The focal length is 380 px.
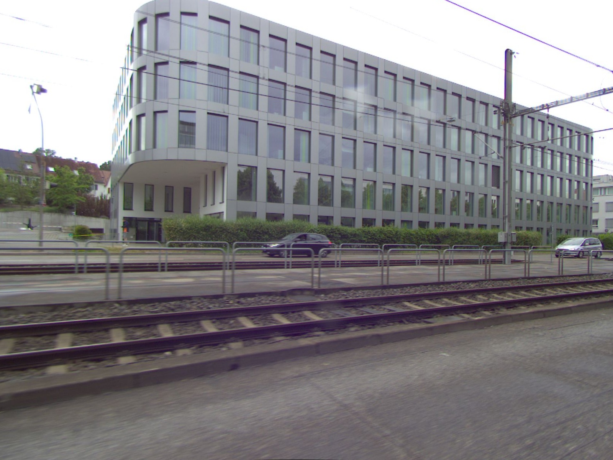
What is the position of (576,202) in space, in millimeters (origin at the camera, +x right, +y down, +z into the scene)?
(40717, -4008, 57616)

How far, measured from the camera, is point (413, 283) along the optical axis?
10.4 m

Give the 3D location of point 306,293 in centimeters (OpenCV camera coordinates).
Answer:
(0, 144, 884)

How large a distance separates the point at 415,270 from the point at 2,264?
1376 cm

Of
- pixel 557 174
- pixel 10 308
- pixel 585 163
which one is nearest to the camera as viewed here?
pixel 10 308

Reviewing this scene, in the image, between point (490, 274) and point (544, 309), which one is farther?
point (490, 274)

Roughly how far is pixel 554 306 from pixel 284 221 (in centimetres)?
2017

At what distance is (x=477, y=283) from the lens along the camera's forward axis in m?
11.5

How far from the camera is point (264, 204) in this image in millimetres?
30547

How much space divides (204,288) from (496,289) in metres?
7.97

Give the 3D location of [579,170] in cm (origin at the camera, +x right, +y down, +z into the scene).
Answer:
(4139, -863, 5810)

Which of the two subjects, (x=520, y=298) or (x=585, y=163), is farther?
(x=585, y=163)

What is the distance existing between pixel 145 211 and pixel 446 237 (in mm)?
30982

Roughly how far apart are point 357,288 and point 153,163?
25.8m

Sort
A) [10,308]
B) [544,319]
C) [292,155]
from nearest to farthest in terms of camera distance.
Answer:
[10,308] < [544,319] < [292,155]

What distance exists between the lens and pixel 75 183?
70370 mm

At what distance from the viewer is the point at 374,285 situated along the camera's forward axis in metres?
9.72

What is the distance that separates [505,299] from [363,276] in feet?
12.3

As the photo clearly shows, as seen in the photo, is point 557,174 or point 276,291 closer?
point 276,291

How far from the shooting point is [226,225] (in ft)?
79.4

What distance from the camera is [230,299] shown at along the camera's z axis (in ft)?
25.3

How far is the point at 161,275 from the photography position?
10.6 m

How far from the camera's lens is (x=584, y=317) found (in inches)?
286
